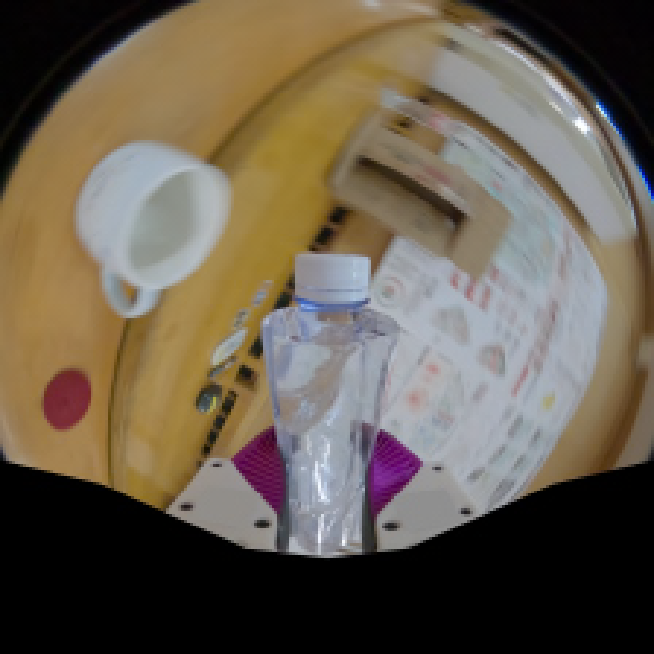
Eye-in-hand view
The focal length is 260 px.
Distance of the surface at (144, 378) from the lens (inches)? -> About 9 inches from the camera.
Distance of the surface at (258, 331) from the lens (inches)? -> About 27 inches from the camera.
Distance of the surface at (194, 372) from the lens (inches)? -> About 15 inches from the camera.
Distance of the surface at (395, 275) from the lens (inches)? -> About 27 inches from the camera.
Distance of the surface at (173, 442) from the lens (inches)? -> About 17 inches from the camera.
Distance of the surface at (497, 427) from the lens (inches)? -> About 28 inches from the camera.
